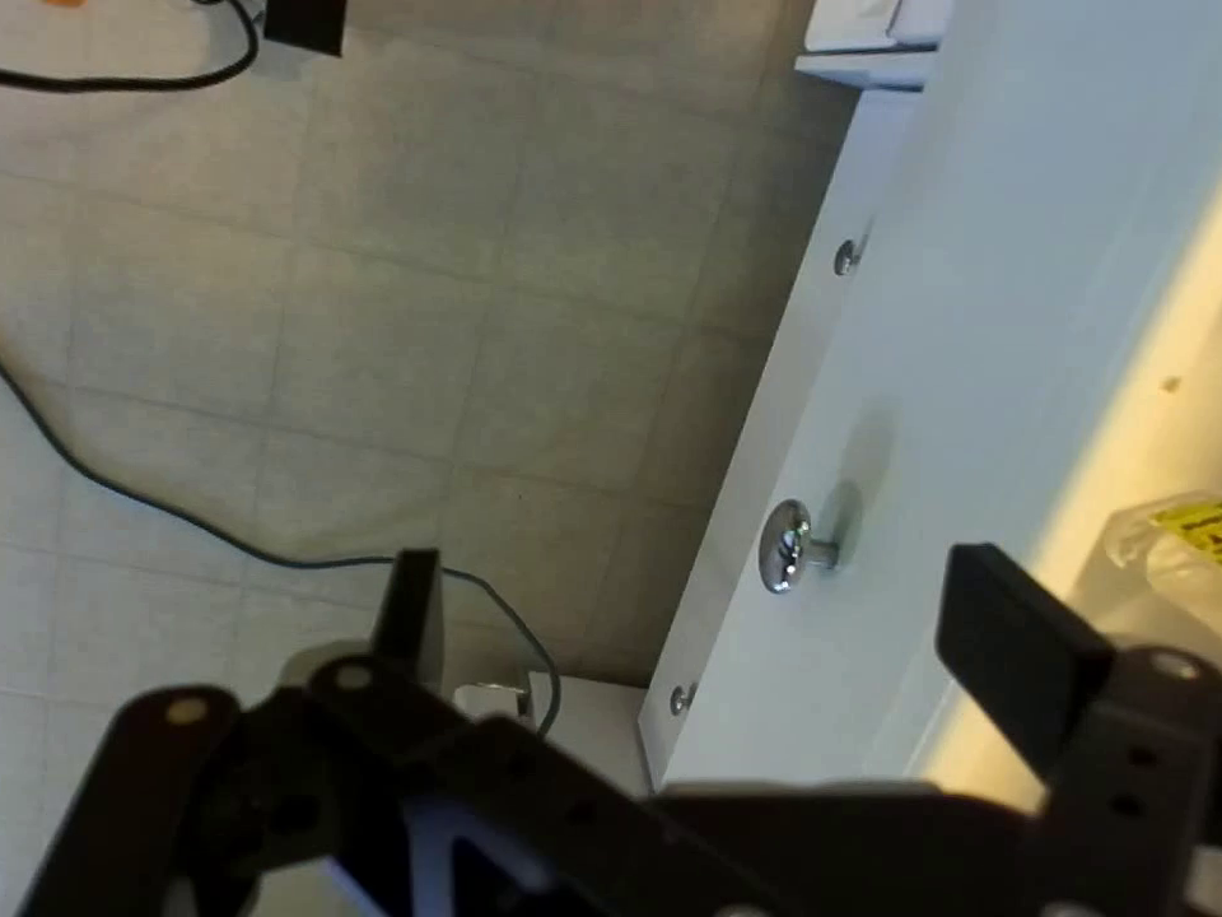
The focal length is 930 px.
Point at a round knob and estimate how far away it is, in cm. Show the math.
Position in the image: (789, 552)
Edges: (774, 508), (802, 568)
Apparent size = √((802 − 774)² + (568 − 508)²) = 66 px
Real size ≈ 2.2 cm
Distance from the camera = focal length × real size / apparent size = 930 × 2.2 / 66 = 31.0 cm
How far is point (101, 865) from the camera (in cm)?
8.5
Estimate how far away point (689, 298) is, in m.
1.06
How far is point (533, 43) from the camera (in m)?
0.96
